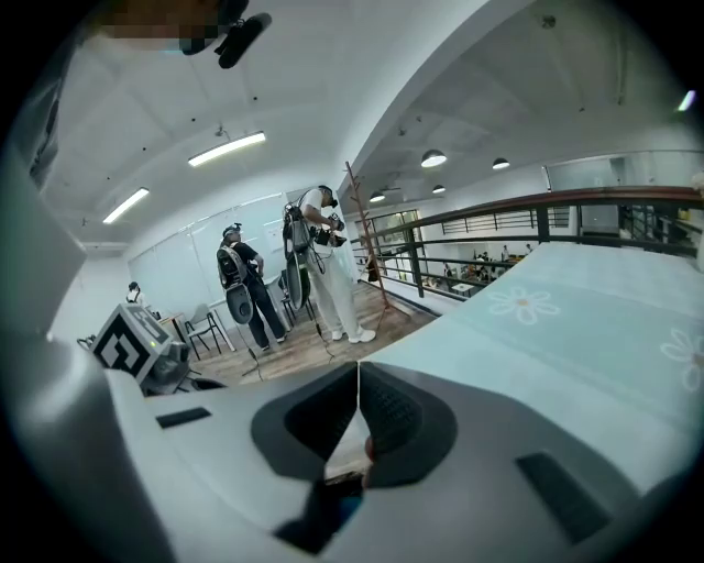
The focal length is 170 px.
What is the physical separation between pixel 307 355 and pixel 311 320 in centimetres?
89.7

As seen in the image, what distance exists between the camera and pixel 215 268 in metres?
2.749

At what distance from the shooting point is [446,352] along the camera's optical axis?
23.6cm

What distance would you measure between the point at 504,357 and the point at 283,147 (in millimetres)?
4204

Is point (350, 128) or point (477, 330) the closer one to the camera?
point (477, 330)

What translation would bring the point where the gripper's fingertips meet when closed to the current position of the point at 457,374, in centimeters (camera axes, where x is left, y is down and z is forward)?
(-14.2, 7.5, 8.4)

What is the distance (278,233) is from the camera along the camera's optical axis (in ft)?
10.142

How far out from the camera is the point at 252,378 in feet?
4.488

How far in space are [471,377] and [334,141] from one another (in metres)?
3.707

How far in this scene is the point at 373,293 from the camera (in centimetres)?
286.1

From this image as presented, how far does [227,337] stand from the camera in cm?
200.8

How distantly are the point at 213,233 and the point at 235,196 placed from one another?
0.875m

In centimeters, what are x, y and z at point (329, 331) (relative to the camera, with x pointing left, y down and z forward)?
(35.3, 62.7, 197.3)

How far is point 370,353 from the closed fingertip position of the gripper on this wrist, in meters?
1.419

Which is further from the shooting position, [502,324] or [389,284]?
[389,284]

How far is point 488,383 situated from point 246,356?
244.4cm

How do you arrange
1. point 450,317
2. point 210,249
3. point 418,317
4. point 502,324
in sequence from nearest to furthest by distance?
point 502,324 < point 450,317 < point 418,317 < point 210,249

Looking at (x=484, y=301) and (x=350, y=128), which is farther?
(x=350, y=128)

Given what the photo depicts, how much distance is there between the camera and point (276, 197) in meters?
2.990

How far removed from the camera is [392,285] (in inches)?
103.32

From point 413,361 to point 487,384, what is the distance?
11.4 centimetres

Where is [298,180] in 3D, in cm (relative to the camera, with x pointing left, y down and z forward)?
(123.9, -207.7, 304.6)

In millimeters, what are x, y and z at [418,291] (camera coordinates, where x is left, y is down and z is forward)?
(-727, 137, 1936)

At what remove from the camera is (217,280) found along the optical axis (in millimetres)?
2787

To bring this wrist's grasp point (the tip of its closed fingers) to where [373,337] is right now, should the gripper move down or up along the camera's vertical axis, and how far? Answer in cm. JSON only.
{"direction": "down", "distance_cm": 50.3}

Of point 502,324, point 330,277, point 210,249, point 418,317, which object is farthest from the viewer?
point 210,249

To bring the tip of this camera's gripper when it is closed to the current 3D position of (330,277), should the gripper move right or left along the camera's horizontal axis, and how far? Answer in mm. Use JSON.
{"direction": "left", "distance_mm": 231}
